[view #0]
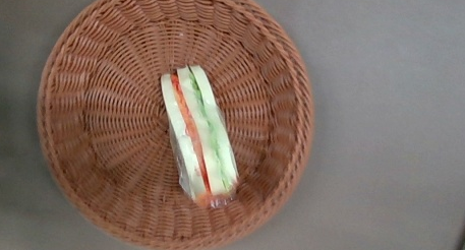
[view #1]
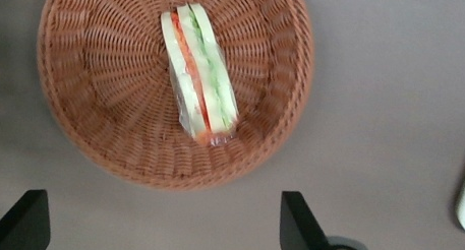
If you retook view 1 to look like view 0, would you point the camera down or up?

up

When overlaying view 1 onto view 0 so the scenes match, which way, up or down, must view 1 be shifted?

down

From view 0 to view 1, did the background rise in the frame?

yes

